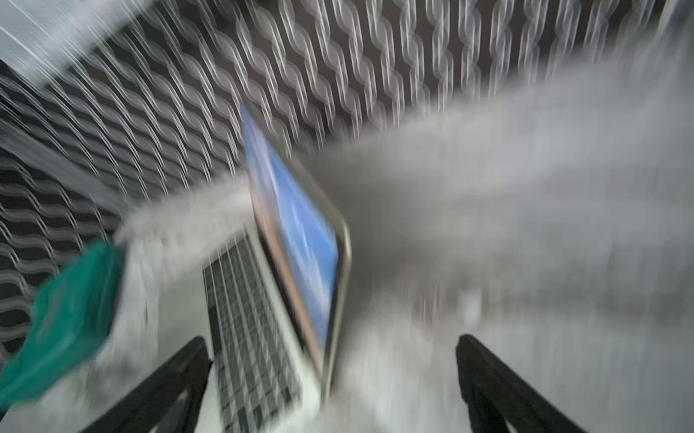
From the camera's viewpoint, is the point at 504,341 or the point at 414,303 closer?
the point at 504,341

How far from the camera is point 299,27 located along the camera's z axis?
1.231ft

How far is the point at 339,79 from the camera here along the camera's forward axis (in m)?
0.426

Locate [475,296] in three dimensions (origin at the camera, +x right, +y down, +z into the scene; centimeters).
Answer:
(13.1, 7.6, 26.7)

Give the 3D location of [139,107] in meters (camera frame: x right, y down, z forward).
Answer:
(-0.413, -0.202, 0.475)

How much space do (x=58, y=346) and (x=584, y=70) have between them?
35.54 inches

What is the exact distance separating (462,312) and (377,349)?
0.308 ft

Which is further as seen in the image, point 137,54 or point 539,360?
point 137,54

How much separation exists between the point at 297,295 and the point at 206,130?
0.426m

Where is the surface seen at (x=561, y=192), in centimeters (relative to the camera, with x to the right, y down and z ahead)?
(23.8, -2.6, 29.1)

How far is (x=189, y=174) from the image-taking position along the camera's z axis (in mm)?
594

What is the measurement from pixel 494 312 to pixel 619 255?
4.74 inches

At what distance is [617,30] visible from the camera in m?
0.370

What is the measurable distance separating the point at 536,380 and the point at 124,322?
1.979 ft

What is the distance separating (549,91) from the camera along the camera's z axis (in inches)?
14.65

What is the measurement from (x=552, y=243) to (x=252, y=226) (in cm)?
41.5

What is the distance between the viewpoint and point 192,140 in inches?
20.88

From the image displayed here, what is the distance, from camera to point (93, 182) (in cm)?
60.4

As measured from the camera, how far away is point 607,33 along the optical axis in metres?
0.373

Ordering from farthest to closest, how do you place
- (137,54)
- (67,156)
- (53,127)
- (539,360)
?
(67,156) > (53,127) > (137,54) > (539,360)

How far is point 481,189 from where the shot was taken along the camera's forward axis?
0.326 meters

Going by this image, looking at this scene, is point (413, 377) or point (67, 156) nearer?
point (413, 377)

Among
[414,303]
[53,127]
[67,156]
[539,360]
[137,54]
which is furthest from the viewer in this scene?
[67,156]
